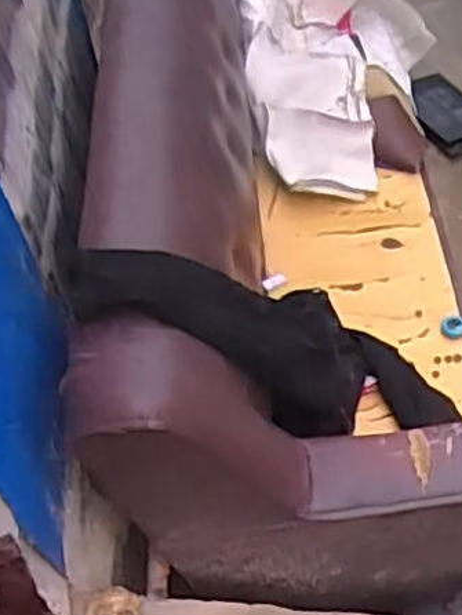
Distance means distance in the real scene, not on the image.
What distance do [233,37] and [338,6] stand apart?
50.8cm

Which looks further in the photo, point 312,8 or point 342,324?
point 312,8

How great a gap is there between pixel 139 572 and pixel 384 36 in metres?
1.625

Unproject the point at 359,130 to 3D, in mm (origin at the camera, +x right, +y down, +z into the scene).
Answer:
(311, -423, 2174)

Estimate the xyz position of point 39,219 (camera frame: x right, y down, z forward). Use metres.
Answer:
(-0.318, -0.144, 1.576)

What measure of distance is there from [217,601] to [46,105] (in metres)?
0.949

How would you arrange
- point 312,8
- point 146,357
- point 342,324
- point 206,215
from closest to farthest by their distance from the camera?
1. point 146,357
2. point 206,215
3. point 342,324
4. point 312,8

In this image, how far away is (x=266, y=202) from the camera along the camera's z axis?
83.70 inches

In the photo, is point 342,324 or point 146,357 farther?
point 342,324

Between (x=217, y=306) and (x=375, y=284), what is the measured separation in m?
0.653

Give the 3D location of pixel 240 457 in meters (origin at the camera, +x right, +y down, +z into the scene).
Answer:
(0.015, 0.227, 1.350)

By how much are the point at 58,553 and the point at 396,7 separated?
1.697 meters

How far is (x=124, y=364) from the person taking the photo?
4.281 feet

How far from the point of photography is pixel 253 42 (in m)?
2.184

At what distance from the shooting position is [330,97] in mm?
2204

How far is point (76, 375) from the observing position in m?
1.288

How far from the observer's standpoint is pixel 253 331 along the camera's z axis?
145.4 centimetres

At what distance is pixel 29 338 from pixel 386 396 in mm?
741

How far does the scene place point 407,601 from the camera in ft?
5.366

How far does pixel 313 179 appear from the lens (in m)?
2.108

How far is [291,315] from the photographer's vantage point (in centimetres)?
152.2

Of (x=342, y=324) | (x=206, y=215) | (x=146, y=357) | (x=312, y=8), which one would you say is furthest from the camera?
(x=312, y=8)
